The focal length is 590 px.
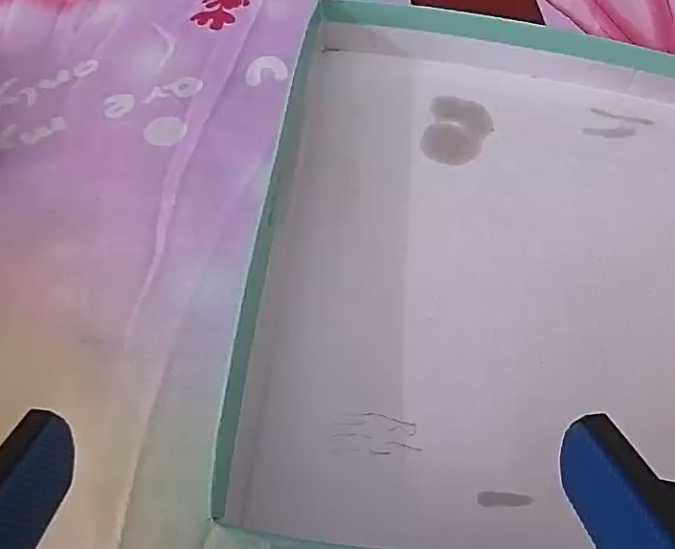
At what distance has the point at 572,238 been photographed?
0.225 m

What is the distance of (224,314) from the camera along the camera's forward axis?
202mm

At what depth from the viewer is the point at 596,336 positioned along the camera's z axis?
0.202 metres

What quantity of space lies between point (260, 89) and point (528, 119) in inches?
4.96

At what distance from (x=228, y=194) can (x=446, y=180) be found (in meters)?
0.088

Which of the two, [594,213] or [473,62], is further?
[473,62]

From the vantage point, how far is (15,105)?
0.250 meters

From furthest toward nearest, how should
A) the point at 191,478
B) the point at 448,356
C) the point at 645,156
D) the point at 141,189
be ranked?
the point at 645,156, the point at 141,189, the point at 448,356, the point at 191,478

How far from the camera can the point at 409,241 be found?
8.66 inches

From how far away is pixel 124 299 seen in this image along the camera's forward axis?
20.1cm

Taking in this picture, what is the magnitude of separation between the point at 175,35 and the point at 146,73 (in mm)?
32

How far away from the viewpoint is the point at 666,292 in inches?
8.38

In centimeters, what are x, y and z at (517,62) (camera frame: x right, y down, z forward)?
(9.1, -10.5, 27.3)

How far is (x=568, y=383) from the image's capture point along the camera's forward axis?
0.632 ft

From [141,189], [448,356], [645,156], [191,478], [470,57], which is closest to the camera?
[191,478]

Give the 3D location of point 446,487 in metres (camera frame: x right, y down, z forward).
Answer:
(0.034, 0.066, 0.174)

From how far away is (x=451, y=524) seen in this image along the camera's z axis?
16.8cm

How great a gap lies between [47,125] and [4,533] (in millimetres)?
218

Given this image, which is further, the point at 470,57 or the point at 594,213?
the point at 470,57

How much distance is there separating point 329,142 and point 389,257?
6.1 centimetres

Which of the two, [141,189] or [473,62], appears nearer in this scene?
[141,189]

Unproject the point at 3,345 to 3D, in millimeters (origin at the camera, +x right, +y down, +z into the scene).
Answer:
(-120, 27, 187)

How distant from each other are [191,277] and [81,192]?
0.065m
